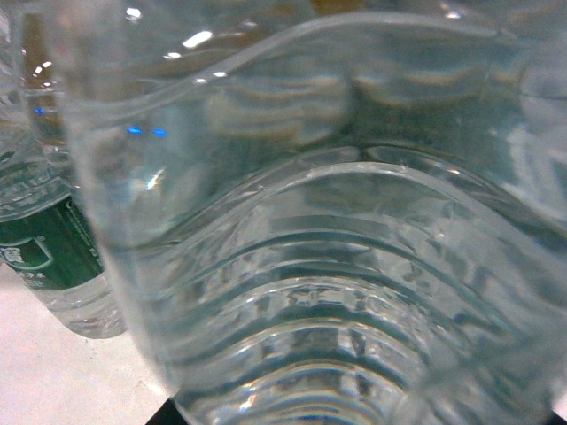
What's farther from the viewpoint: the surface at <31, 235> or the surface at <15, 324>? surface at <15, 324>
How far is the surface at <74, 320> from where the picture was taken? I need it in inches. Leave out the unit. 9.1
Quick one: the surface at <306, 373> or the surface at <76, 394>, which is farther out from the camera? surface at <76, 394>
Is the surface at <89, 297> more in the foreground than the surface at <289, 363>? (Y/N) N
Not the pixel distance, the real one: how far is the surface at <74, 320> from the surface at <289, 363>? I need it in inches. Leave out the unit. 7.1
